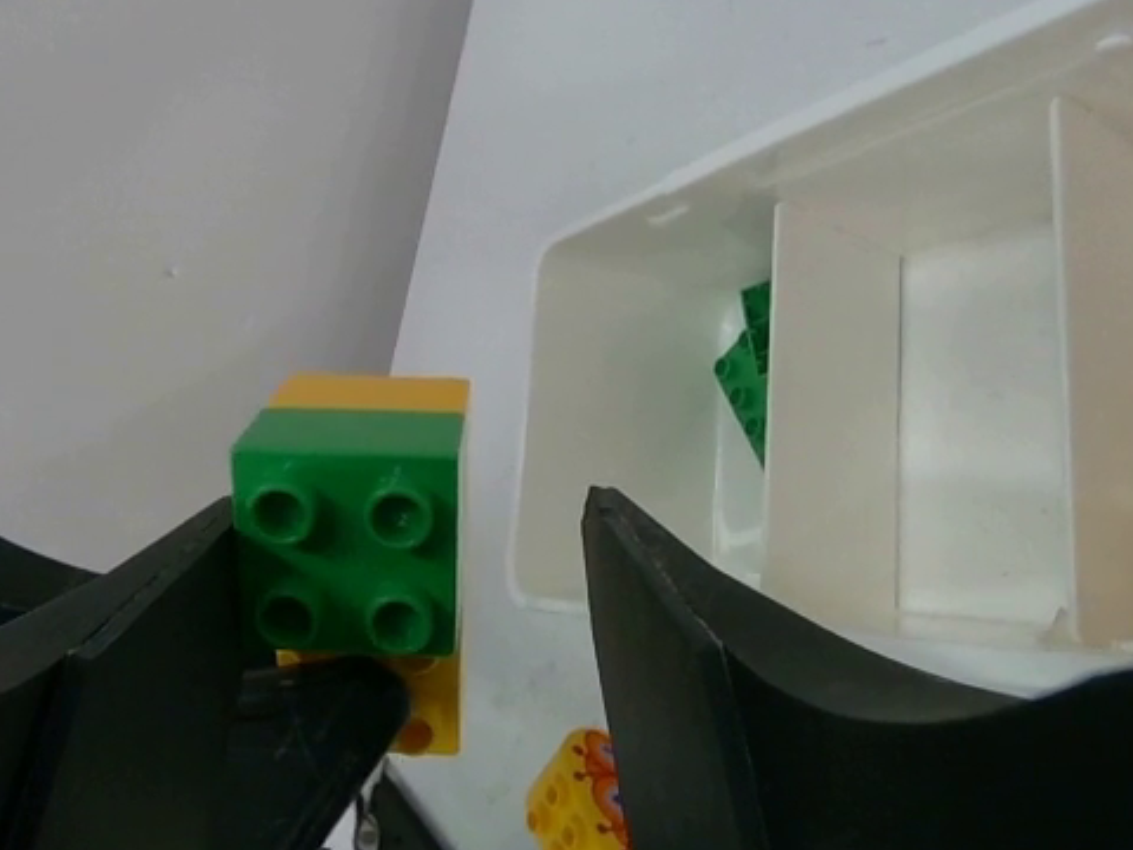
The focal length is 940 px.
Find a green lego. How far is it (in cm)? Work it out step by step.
Pixel: (345, 497)
Edges: (343, 652), (348, 411)
Apparent span = √((348 - 343)² + (652 - 411)²) = 241 px
True span ≈ 3.5 cm
Depth = focal length × true span / apparent span = 940 × 3.5 / 241 = 13.7 cm
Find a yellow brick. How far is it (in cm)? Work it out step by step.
Pixel: (310, 390)
Edges: (280, 390), (468, 396)
Apparent span = √((468 - 280)² + (396 - 390)²) = 188 px
True span ≈ 3.1 cm
Depth = focal length × true span / apparent span = 940 × 3.1 / 188 = 15.5 cm
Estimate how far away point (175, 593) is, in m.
0.106
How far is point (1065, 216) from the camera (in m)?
0.209
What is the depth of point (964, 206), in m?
0.276
